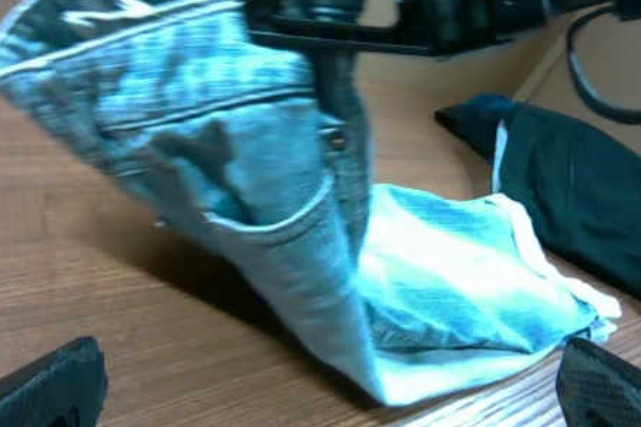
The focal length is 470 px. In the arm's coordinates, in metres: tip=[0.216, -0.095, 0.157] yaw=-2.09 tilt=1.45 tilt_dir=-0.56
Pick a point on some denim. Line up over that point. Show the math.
Denim: pixel (216, 120)
Spot straight below the gripper: below the picture
Gap right in the picture: about -0.047 m
Gap up in the picture: about 0.120 m
Picture right, in the arm's axes = (cos(yaw), sin(yaw)) = (cos(-2.09), sin(-2.09)) = (-0.496, -0.868)
Picture up, in the arm's axes = (-sin(yaw), cos(yaw)) = (0.868, -0.496)
Move = gap right * picture right + gap up * picture up = -0.047 * (-0.496, -0.868) + 0.120 * (0.868, -0.496) = (0.127, -0.019) m
New position = tip + move = (0.216, -0.095) + (0.127, -0.019) = (0.343, -0.114) m
Distance to move = sqrt(0.127^2 + (-0.019)^2) = 0.128 m
Lined up already (within 0.02 m)? 0.128 >= 0.02, so no
